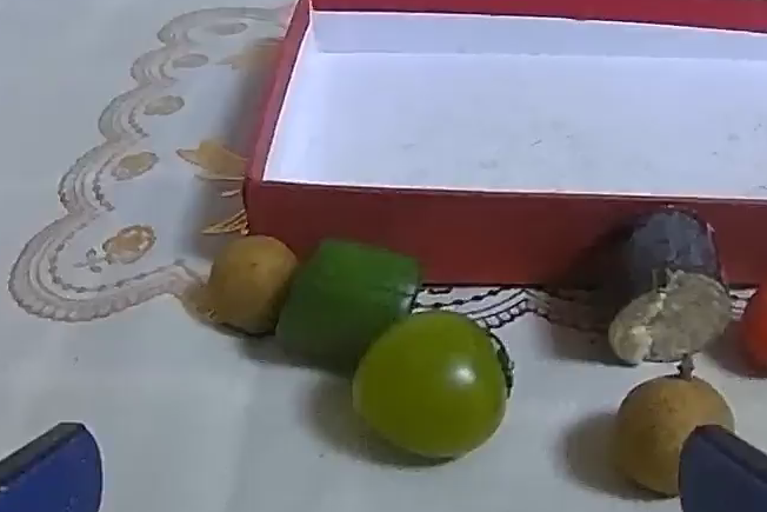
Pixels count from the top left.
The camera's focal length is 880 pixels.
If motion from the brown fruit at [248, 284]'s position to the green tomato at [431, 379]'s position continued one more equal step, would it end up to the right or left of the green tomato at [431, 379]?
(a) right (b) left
a

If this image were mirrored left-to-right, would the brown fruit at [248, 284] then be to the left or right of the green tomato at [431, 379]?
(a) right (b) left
a

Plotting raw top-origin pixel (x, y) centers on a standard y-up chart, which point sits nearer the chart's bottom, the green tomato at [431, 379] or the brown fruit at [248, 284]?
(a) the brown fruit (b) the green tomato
a

